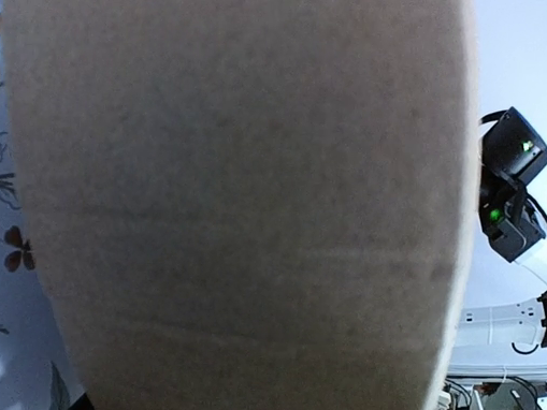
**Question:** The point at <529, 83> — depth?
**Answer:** 0.567 meters

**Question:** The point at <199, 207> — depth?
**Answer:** 0.050 meters

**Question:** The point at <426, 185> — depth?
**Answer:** 0.046 meters

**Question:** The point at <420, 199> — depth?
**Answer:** 0.046 meters

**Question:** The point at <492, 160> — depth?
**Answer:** 0.333 meters

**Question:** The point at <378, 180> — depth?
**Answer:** 0.046 meters

